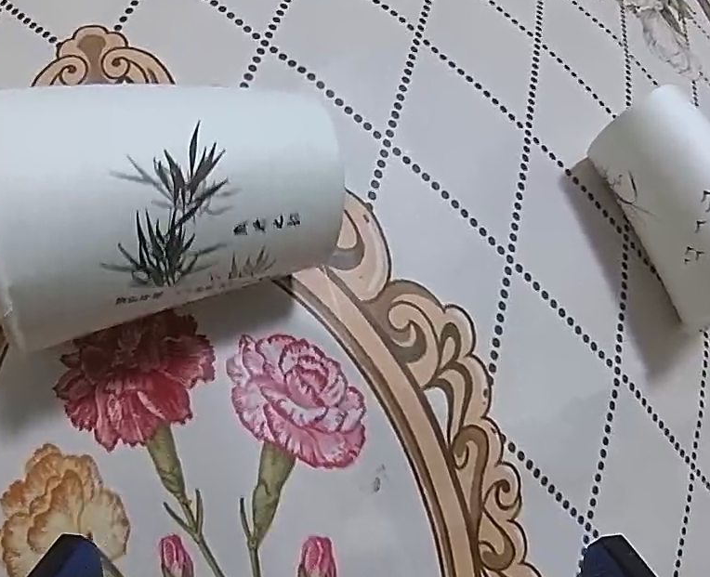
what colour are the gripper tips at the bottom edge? They're dark navy blue.
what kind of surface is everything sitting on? A pale printed tablecloth with flowers, an ornate scroll border and a dotted diamond grid.
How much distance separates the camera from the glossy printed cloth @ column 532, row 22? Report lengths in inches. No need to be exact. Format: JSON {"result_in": 10}
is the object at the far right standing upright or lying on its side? Lying on its side
